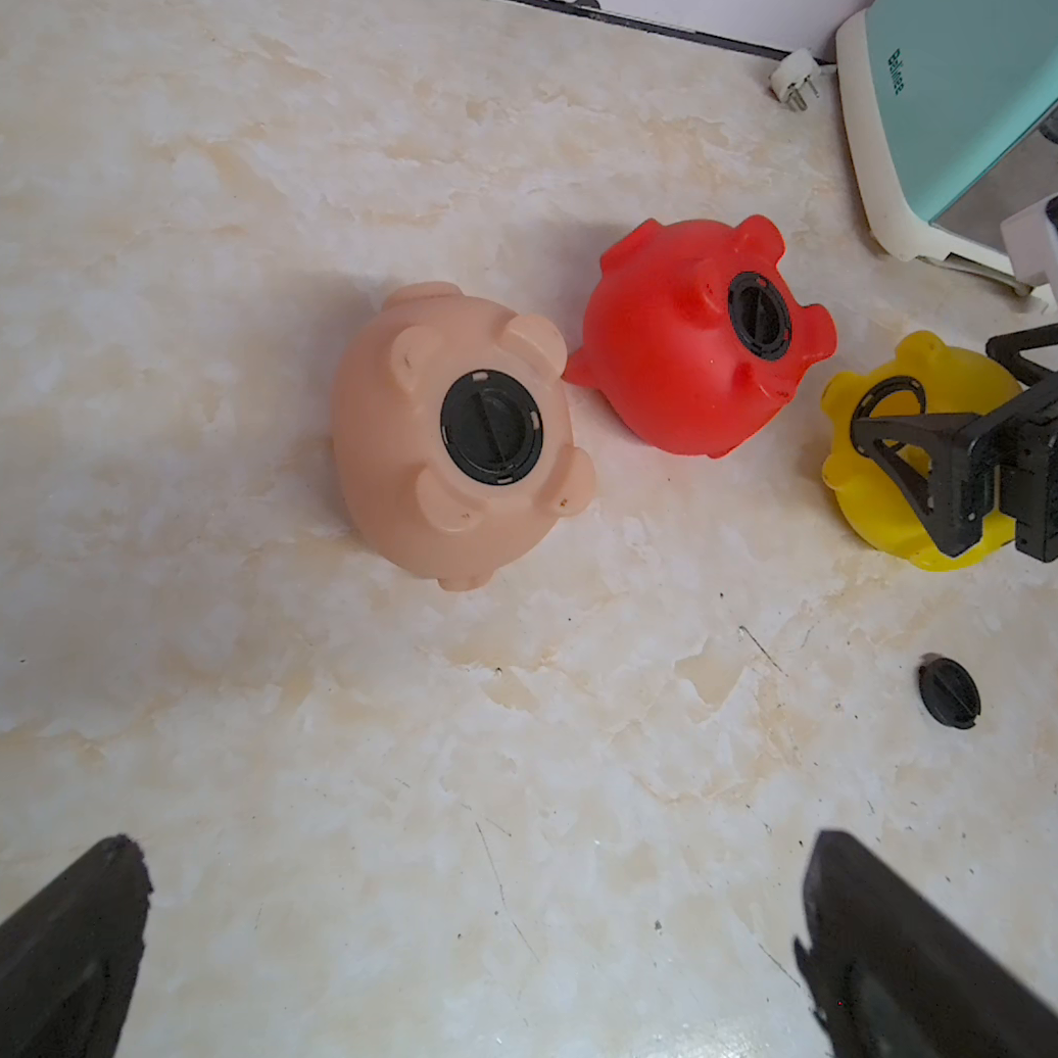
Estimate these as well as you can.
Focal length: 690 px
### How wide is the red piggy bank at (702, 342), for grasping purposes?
About 115 mm.

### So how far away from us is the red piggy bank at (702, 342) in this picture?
About 321 mm.

